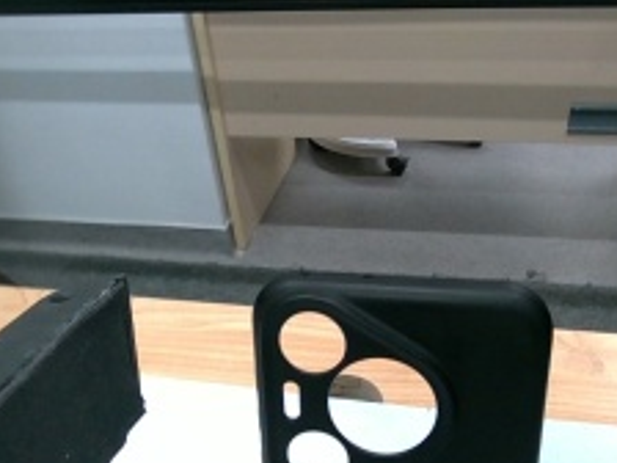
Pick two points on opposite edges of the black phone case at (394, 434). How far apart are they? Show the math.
True size ≈ 7.4 cm
Endpoints: (263, 434), (538, 434)
Apparent size = 538 − 263 = 275 px
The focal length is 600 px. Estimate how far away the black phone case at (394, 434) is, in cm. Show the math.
Distance = focal length × true size / apparent size = 600 × 7.4 / 275 = 16.1 cm
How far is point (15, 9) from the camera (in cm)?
100.4
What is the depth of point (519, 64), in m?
1.230
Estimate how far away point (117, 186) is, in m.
1.553
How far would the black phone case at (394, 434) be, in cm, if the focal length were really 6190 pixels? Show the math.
Distance = focal length × true size / apparent size = 6190 × 7.4 / 275 = 166.6 cm
